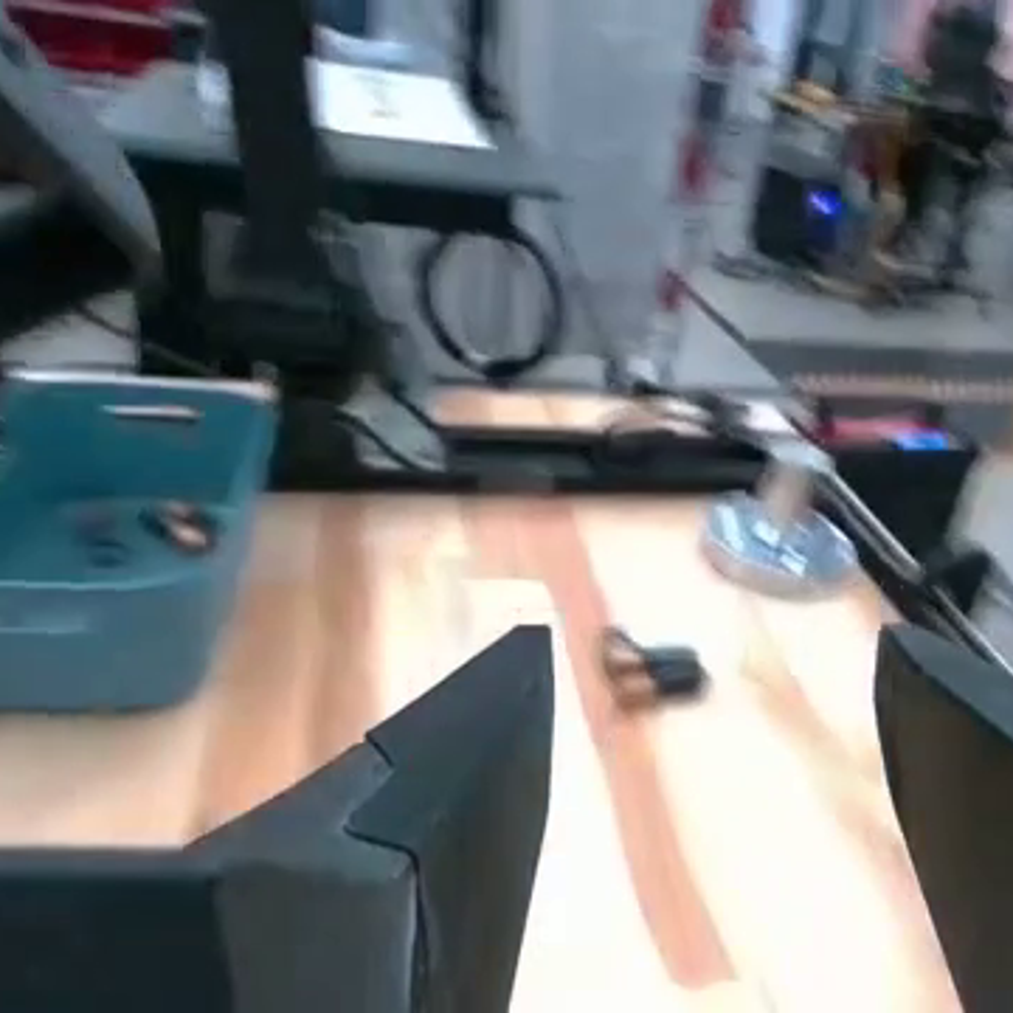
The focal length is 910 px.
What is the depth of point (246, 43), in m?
0.456
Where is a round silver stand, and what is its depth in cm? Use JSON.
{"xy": [775, 547], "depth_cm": 60.0}
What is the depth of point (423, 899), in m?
0.061
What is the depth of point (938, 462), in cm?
202.6
